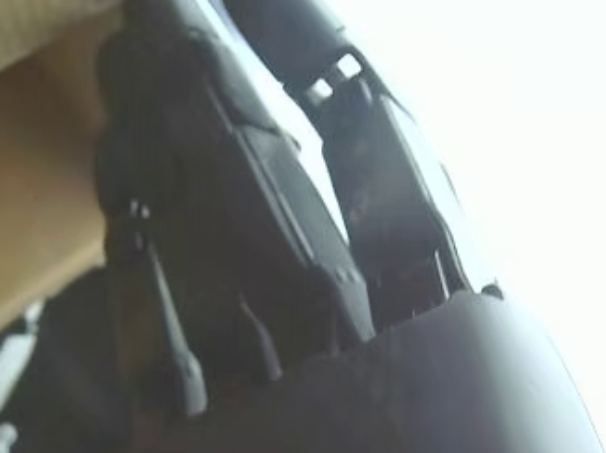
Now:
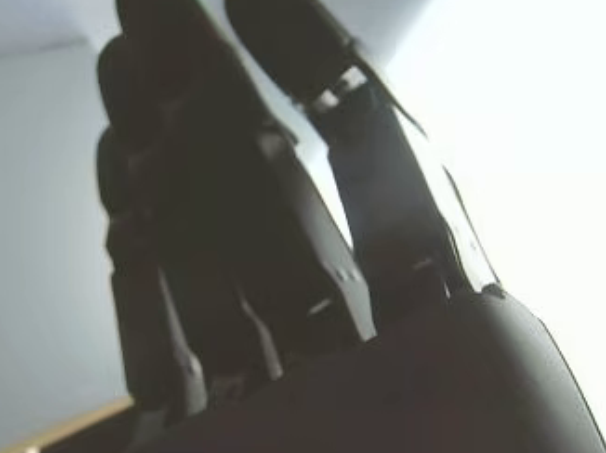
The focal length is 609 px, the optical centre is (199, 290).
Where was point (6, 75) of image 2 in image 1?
out of view
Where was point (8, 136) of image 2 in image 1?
out of view
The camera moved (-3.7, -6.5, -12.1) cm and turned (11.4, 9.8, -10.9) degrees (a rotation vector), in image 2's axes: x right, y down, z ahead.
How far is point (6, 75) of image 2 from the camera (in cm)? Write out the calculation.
Same point in image 1: out of view, so can't triangulate
Estimated depth ≈ 29.3 cm
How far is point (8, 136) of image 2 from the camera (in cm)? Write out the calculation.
Same point in image 1: out of view, so can't triangulate
Estimated depth ≈ 28.2 cm
